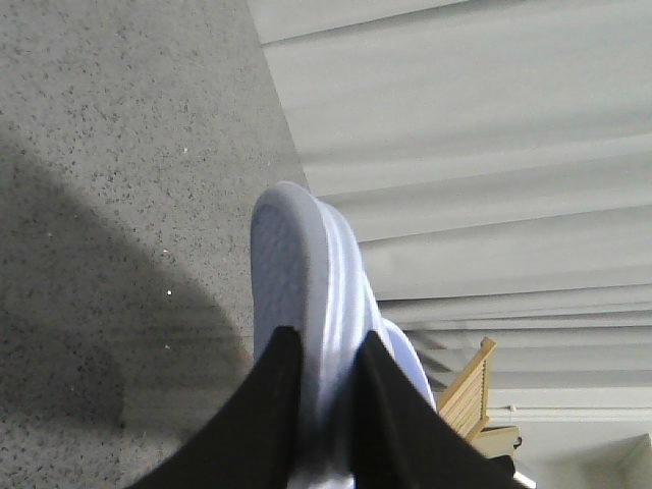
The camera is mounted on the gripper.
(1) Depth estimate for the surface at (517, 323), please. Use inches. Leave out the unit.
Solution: 41.1
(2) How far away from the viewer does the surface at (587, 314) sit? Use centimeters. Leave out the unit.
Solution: 97.7
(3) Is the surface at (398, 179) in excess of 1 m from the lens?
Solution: No.
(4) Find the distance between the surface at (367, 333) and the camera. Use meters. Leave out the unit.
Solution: 0.110
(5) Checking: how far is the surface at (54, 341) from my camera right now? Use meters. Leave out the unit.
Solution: 0.235
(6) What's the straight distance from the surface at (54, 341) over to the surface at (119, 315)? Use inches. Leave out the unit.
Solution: 2.0
